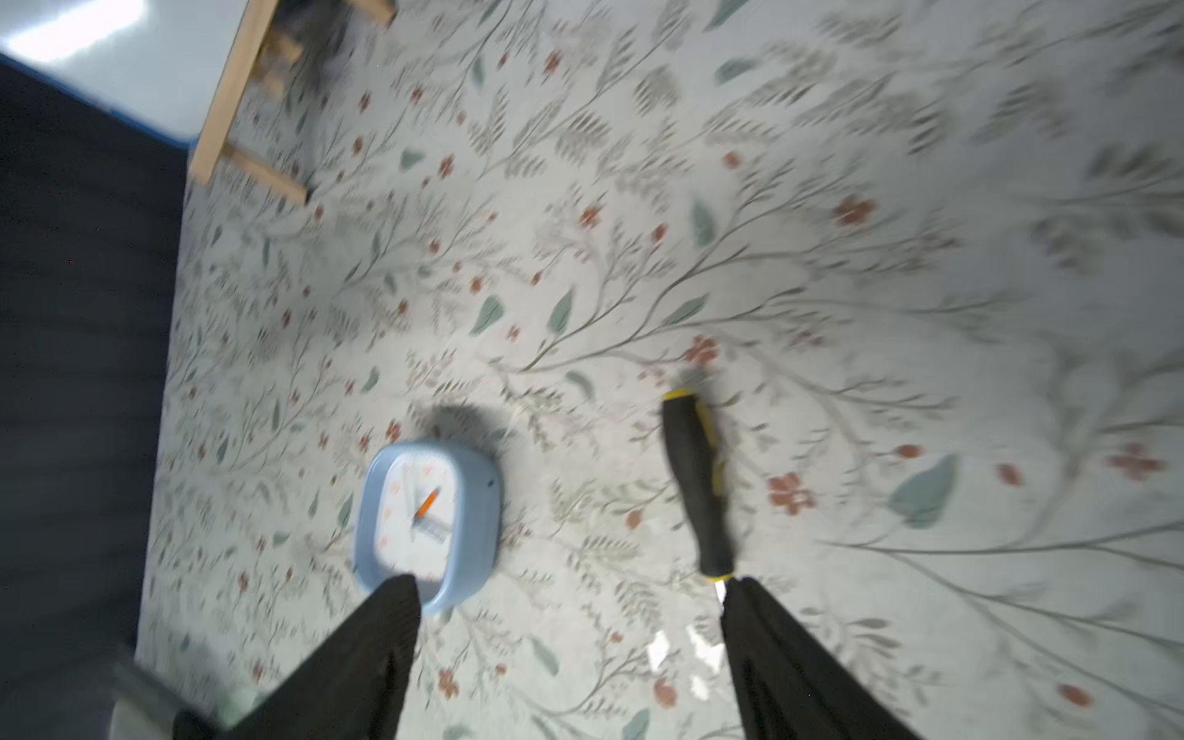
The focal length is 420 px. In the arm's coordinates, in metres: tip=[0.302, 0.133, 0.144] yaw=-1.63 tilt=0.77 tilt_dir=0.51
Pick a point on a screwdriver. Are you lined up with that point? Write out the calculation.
Screwdriver: at (698, 488)
Going straight down, the gripper lands at: (692, 515)
Gap right in the picture ~ 0.003 m
Gap up in the picture ~ 0.012 m
Picture right, in the arm's axes = (cos(yaw), sin(yaw)) = (cos(-1.63), sin(-1.63)) = (-0.059, -0.998)
Picture up, in the arm's axes = (-sin(yaw), cos(yaw)) = (0.998, -0.059)
Move = gap right * picture right + gap up * picture up = 0.003 * (-0.059, -0.998) + 0.012 * (0.998, -0.059) = (0.012, -0.004) m
Target = tip + move = (0.302, 0.133) + (0.012, -0.004) = (0.314, 0.129) m
Length of the move = sqrt(0.012**2 + (-0.004)**2) = 0.013 m
Lined up (within 0.02 m)? 0.013 < 0.02, so yes
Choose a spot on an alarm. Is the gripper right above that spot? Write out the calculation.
Alarm: at (427, 513)
Going straight down, the gripper lands at: (692, 515)
Gap right in the picture ~ -0.180 m
Gap up in the picture ~ -0.015 m
Picture right, in the arm's axes = (cos(yaw), sin(yaw)) = (cos(-1.63), sin(-1.63)) = (-0.059, -0.998)
Picture up, in the arm's axes = (-sin(yaw), cos(yaw)) = (0.998, -0.059)
Move = gap right * picture right + gap up * picture up = -0.180 * (-0.059, -0.998) + (-0.015) * (0.998, -0.059) = (-0.004, 0.181) m
Target = tip + move = (0.302, 0.133) + (-0.004, 0.181) = (0.298, 0.314) m
Length of the move = sqrt((-0.004)**2 + 0.181**2) = 0.181 m
Lined up (within 0.02 m)? 0.181 >= 0.02, so no
